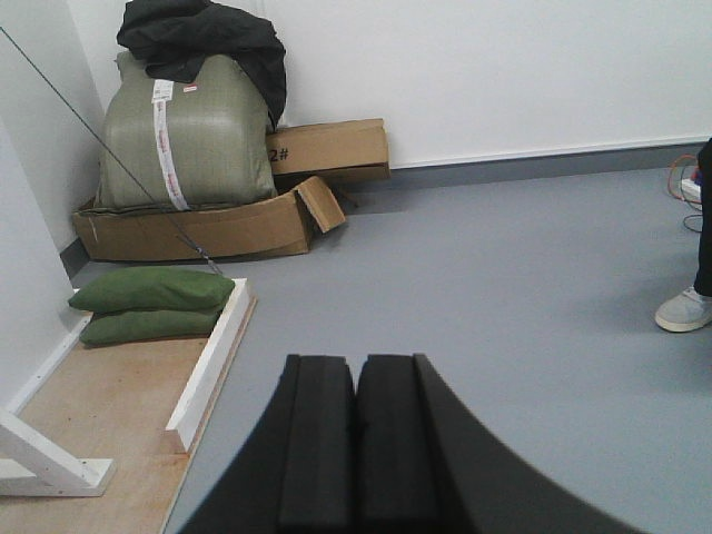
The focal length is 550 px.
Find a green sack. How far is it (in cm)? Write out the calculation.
Pixel: (131, 288)
Edge pixels: (76, 291), (233, 286)
Apparent size = sqrt((233 - 76)**2 + (291 - 286)**2) = 157 px
Actual size ~ 46.9 cm
Depth = focal length * actual size / apparent size = 550 * 46.9 / 157 = 164.3 cm
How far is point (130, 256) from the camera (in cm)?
218.3
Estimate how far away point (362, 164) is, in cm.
216.8
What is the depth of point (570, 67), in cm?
223.2
